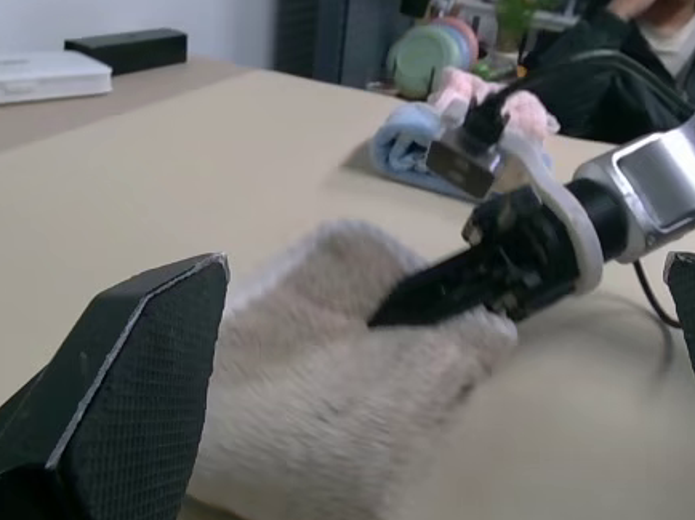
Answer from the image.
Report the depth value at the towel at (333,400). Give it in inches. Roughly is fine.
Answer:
10
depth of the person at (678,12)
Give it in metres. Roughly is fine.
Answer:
1.16
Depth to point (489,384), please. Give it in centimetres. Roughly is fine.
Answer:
31
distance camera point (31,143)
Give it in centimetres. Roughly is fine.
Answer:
53
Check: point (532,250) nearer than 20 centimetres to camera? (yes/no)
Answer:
No
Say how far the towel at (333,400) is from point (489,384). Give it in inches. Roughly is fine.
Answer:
4
